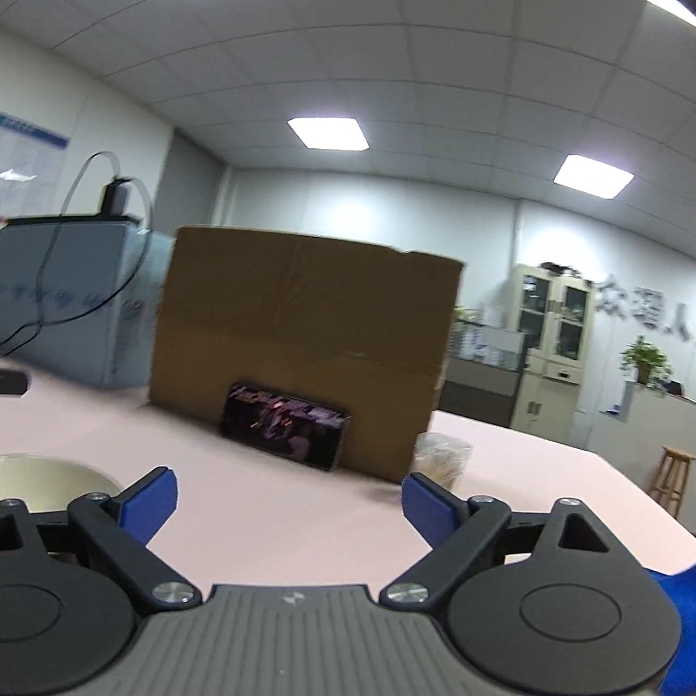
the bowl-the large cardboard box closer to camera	bowl
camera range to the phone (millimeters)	505
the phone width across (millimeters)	78
